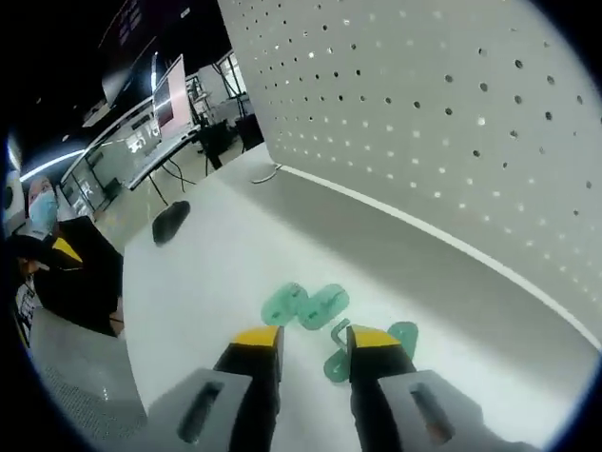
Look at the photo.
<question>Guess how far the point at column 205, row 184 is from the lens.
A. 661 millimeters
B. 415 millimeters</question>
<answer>B</answer>
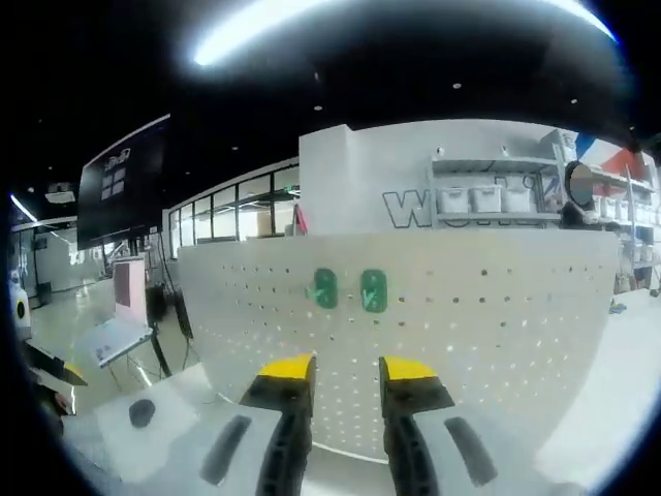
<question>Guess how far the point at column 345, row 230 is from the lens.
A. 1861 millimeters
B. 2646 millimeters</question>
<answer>B</answer>
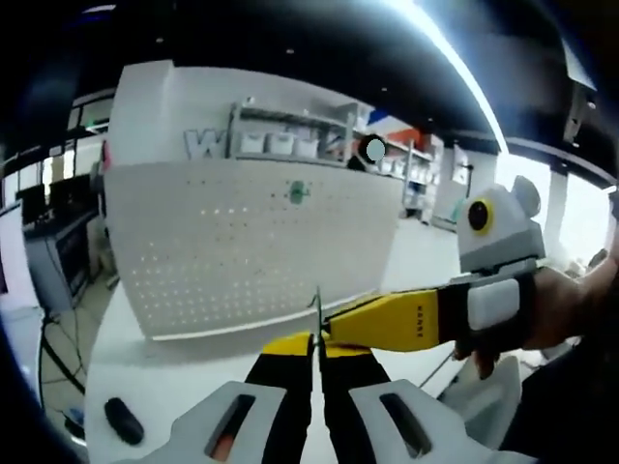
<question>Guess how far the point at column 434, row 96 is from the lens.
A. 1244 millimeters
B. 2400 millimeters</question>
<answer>B</answer>
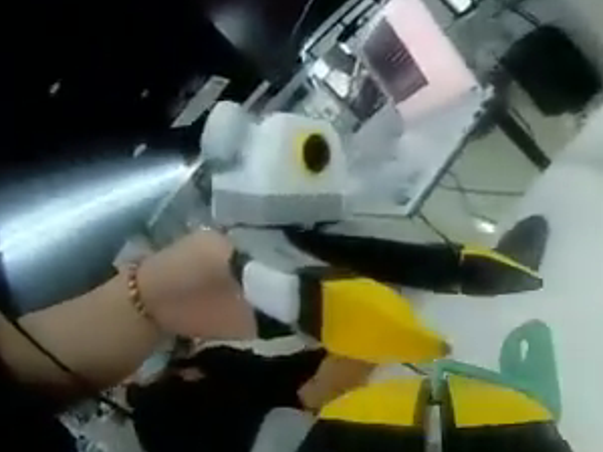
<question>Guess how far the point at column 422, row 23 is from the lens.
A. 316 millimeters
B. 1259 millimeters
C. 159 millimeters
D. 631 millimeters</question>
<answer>D</answer>
